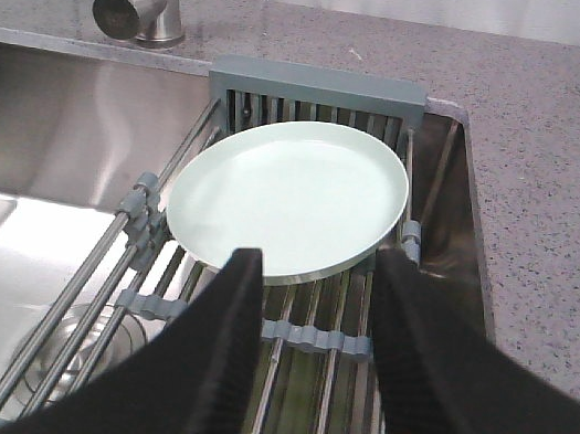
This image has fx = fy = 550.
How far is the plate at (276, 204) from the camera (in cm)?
40.0
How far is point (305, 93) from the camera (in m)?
0.484
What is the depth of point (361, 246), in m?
0.378
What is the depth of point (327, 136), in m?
0.485
